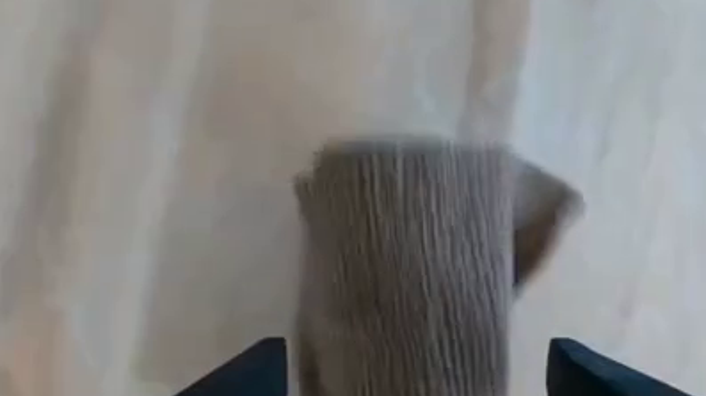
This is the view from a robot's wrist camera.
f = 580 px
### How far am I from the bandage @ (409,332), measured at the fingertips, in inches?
0.2 in.

